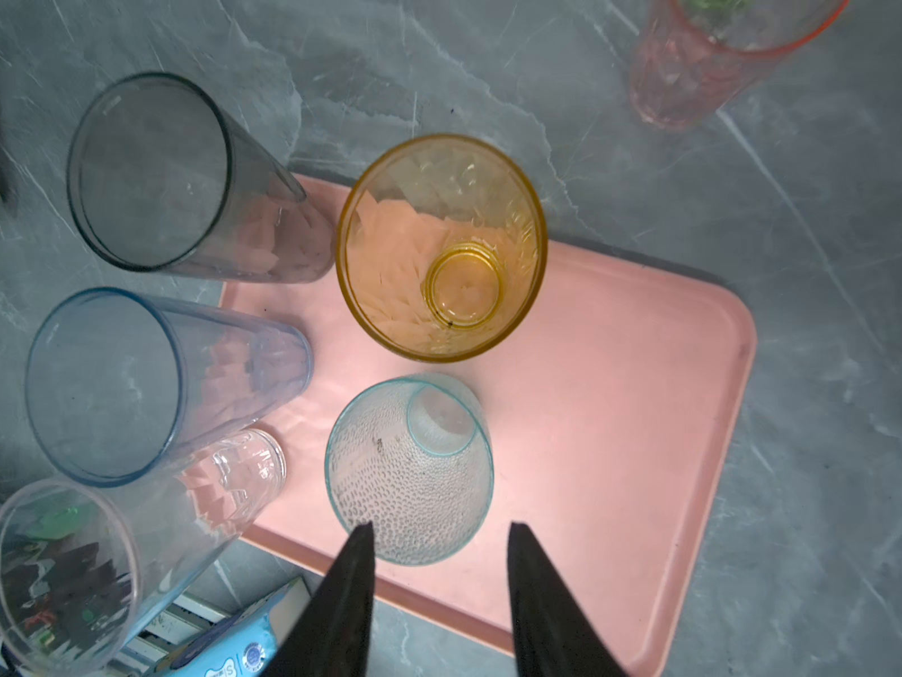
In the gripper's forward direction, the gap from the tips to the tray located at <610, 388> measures 15.9 centimeters.
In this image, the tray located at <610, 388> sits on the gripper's right.
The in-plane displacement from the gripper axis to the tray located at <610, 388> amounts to 12.5 centimeters to the right and 7.0 centimeters down.
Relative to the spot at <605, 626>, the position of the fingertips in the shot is higher.
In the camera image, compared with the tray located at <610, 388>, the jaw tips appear lower.
